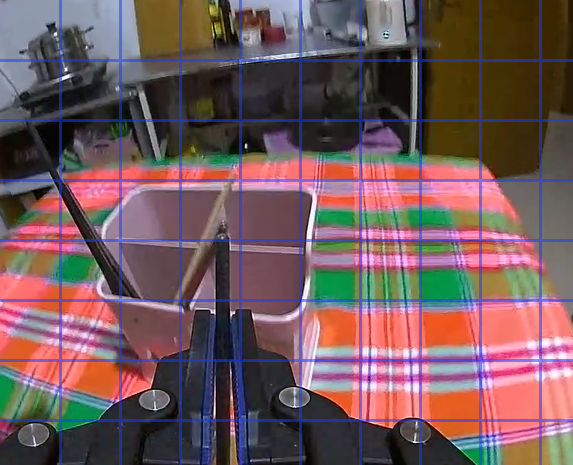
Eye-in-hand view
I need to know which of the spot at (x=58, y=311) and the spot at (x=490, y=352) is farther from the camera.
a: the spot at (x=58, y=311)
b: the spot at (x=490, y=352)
a: the spot at (x=58, y=311)
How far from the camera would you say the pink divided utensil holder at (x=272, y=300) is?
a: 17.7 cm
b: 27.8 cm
b: 27.8 cm
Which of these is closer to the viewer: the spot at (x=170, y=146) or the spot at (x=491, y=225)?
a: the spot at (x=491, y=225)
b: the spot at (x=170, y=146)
a: the spot at (x=491, y=225)
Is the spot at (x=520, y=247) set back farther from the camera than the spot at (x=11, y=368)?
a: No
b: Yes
b: Yes
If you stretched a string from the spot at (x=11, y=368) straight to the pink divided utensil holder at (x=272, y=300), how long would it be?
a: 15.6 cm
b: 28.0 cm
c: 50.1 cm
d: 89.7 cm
b: 28.0 cm
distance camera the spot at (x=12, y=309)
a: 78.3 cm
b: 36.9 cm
b: 36.9 cm
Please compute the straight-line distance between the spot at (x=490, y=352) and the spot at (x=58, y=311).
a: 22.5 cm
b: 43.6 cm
b: 43.6 cm
